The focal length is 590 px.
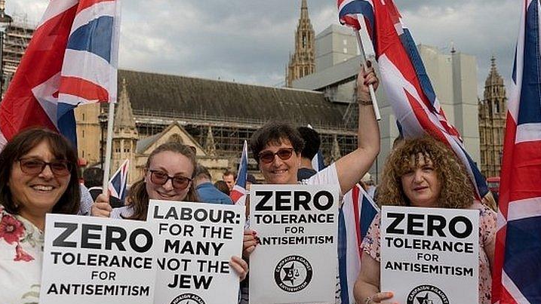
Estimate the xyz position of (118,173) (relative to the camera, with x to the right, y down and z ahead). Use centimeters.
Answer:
(-257, 36, 995)

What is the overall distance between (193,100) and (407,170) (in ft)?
166

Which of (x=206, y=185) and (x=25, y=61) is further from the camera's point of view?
(x=206, y=185)

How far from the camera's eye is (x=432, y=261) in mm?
2733

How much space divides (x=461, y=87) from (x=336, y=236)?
5205 cm

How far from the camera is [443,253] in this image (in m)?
2.71

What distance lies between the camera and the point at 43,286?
2191 millimetres

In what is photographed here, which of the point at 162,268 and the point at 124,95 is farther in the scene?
the point at 124,95

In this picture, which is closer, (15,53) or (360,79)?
(360,79)

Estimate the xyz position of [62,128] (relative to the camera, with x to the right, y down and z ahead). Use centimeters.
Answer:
(-118, -13, 334)

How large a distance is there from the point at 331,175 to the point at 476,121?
5311 centimetres

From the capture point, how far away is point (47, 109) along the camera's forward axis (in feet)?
11.0

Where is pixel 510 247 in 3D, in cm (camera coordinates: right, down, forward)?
(111, 44, 269)

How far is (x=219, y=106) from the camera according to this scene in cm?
5356

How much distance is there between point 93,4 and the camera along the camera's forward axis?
10.5ft

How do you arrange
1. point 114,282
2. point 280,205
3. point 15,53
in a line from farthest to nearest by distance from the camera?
point 15,53 → point 280,205 → point 114,282

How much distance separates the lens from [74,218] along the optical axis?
2.33 metres

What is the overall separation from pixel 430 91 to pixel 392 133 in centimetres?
4318

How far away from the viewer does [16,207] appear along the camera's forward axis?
7.78 ft

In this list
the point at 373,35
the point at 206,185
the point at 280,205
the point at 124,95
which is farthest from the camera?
the point at 124,95

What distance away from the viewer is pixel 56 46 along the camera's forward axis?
133 inches

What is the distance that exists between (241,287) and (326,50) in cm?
6235

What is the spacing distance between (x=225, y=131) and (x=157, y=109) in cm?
631
